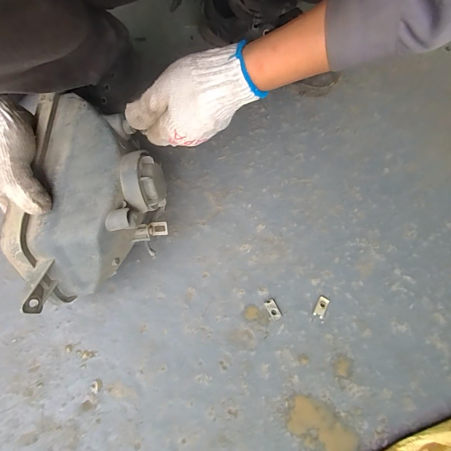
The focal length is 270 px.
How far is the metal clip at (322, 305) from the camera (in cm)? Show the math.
Edges: (325, 296), (317, 316)
Physical size ≈ 2.5 cm
Size in pixels = sqrt((325 - 317)^2 + (316 - 296)^2) = 22 px
Distance from the camera = focal length * physical size / size in pixels = 270 * 2.5 / 22 = 30.7 cm
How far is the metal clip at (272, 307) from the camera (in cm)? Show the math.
Edges: (267, 300), (278, 319)
Physical size ≈ 2.7 cm
Size in pixels = sqrt((278 - 267)^2 + (319 - 300)^2) = 22 px
Distance from the camera = focal length * physical size / size in pixels = 270 * 2.7 / 22 = 33.1 cm
